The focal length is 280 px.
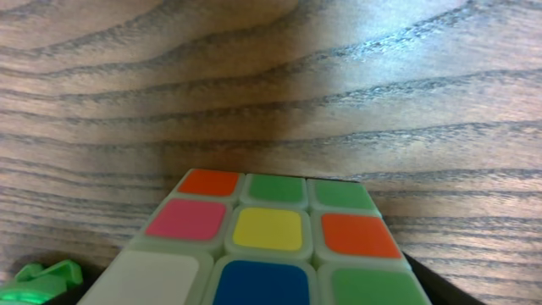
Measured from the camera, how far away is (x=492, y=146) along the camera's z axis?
0.267 feet

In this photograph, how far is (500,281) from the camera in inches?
3.87

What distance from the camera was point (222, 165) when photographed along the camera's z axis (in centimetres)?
8.9

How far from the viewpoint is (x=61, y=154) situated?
0.299 ft

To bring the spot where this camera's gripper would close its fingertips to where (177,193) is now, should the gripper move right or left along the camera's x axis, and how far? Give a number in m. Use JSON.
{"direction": "left", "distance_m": 0.025}

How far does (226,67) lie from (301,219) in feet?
0.153

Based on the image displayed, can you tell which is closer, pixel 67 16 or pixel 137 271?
pixel 137 271

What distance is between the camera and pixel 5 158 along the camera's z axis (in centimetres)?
9.3

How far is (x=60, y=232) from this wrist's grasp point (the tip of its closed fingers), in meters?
0.079

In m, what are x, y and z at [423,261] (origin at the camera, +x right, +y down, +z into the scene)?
(0.054, 0.038, 0.097)

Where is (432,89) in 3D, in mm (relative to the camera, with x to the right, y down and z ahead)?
(45, -18, 77)

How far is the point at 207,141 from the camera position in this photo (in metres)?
0.086

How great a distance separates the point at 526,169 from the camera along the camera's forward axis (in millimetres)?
83

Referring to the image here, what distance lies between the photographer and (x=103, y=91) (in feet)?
0.272

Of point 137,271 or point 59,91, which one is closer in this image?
point 137,271

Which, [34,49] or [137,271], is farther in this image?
[34,49]

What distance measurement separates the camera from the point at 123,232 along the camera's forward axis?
0.331 feet

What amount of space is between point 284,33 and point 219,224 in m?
0.052

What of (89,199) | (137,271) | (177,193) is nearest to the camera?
(137,271)

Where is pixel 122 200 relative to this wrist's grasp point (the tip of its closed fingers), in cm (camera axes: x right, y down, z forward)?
(-5.2, -1.7, 0.1)

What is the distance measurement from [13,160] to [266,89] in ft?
0.295

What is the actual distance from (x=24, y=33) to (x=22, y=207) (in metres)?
0.062

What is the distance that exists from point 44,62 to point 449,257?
0.477 ft

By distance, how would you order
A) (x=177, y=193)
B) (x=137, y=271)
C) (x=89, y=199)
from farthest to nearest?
(x=89, y=199) → (x=177, y=193) → (x=137, y=271)

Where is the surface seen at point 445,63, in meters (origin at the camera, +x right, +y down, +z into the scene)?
(0.047, -0.025, 0.074)

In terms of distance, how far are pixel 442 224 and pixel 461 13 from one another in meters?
0.064
